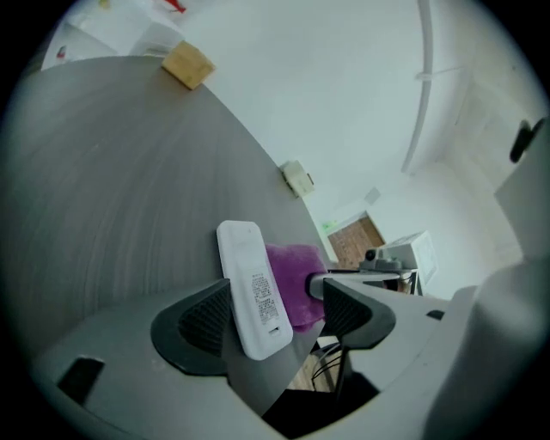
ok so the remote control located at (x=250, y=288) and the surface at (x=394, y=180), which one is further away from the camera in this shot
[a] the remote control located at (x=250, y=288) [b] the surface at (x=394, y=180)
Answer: b
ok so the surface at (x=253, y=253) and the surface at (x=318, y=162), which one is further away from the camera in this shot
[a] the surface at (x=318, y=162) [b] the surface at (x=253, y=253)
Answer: a
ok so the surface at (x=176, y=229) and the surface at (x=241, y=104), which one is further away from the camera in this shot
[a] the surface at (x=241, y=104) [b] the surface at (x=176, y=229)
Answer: a
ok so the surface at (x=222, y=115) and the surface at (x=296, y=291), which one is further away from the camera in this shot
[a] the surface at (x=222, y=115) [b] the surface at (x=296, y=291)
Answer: a
